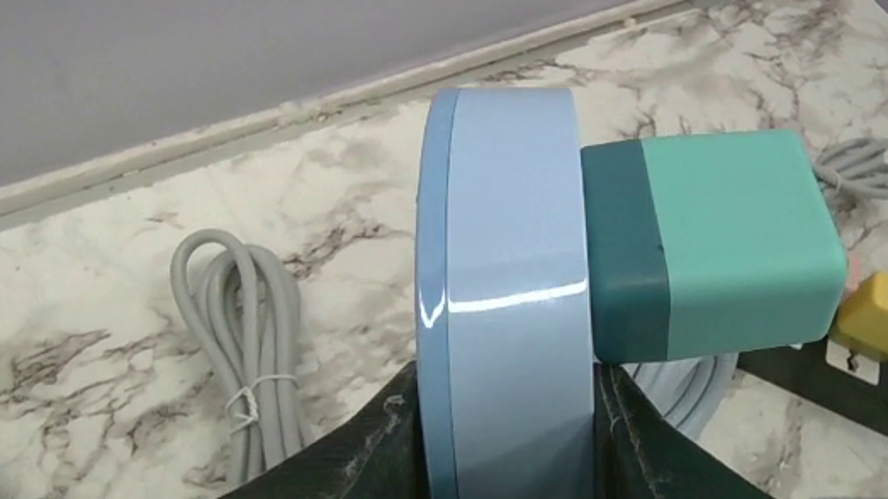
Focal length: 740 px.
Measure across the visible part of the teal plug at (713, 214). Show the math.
Physical span ≈ 4.3 cm
Endpoints: (708, 134), (723, 352)
Apparent span = √((723 - 708)² + (352 - 134)²) = 219 px
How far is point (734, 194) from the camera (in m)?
0.134
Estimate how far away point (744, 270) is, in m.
0.124
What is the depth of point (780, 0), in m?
0.629
